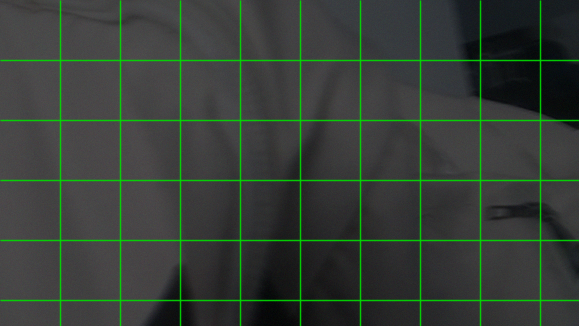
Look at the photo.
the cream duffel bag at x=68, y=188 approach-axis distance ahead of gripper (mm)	99
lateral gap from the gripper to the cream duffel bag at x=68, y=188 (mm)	53 left
